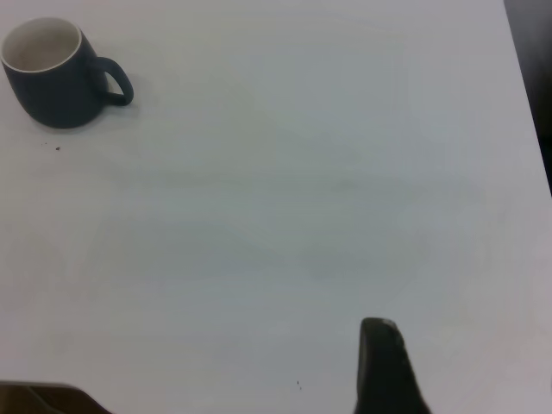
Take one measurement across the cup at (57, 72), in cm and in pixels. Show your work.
Physical size ≈ 9.3 cm
Opposite edges: (16, 93), (95, 54)
Size in the image = √((95 - 16)² + (93 - 54)²) = 88 px
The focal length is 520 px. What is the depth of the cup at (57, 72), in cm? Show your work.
Depth = focal length × physical size / size in the image = 520 × 9.3 / 88 = 55.0 cm
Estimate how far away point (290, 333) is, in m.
0.469
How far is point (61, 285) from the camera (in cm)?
49.5
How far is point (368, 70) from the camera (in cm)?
62.5
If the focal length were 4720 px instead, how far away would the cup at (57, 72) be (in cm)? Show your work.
Depth = focal length × physical size / size in the image = 4720 × 9.3 / 88 = 498.8 cm
